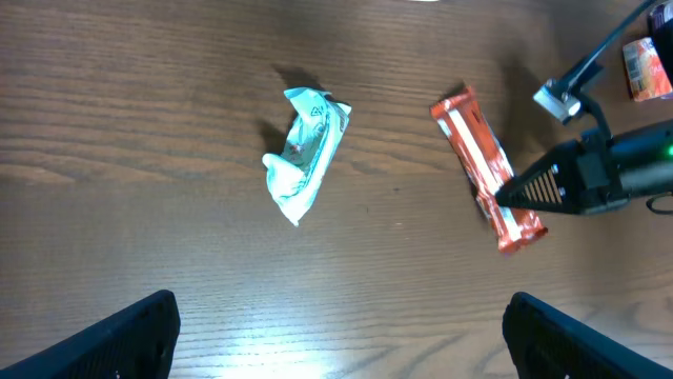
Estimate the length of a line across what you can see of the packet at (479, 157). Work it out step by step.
True size ~ 18.6 cm
Edges: (448, 99), (526, 245)
Apparent size = sqrt((526 - 448)**2 + (245 - 99)**2) = 166 px
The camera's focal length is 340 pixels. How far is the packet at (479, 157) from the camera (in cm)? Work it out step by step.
Depth = focal length * true size / apparent size = 340 * 18.6 / 166 = 38.1 cm
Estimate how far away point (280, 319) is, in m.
0.33
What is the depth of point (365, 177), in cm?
35.0
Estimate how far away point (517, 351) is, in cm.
8.9
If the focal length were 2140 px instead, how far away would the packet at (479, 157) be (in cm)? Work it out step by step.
Depth = focal length * true size / apparent size = 2140 * 18.6 / 166 = 239.8 cm
